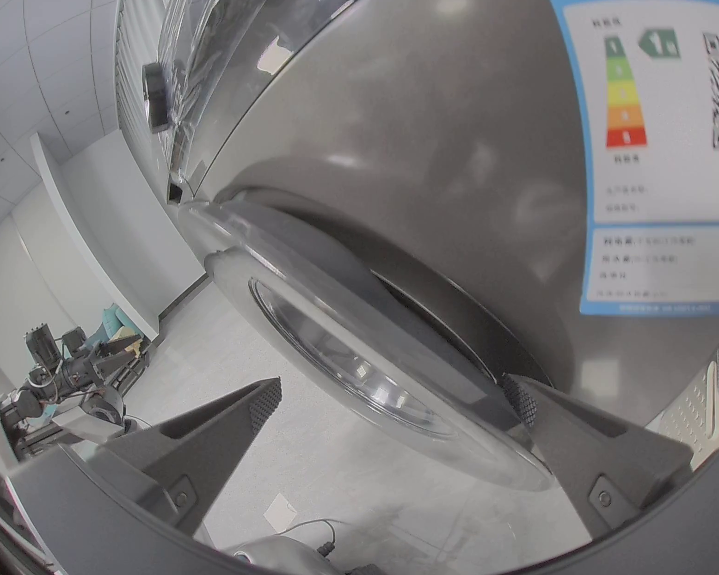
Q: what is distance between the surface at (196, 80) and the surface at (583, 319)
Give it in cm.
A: 20.4 cm.
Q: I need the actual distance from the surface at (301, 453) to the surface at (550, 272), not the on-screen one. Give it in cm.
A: 90.2 cm.
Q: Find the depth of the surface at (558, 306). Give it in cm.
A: 6.8 cm.
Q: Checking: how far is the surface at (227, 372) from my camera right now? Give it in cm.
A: 129.6 cm.
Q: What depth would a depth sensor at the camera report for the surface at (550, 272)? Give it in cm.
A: 6.1 cm.
